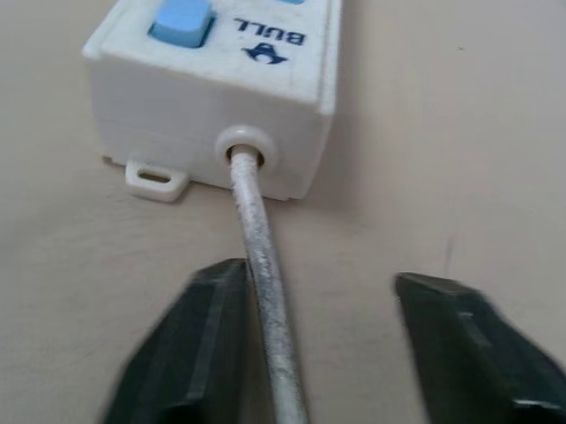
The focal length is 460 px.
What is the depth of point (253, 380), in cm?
9.4
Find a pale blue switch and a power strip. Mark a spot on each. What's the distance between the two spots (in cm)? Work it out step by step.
Pale blue switch: pixel (182, 22), depth: about 10.8 cm
Power strip: pixel (213, 56), depth: about 10.9 cm
Gap across the image: about 1.1 cm
Depth gap = 10.9 - 10.8 = 0.1 cm
Straight-line distance = sqrt(gap across the image^2 + depth gap^2) = sqrt(1.1^2 + 0.1^2) = 1.1 cm
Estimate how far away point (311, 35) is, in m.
0.127
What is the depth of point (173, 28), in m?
0.107
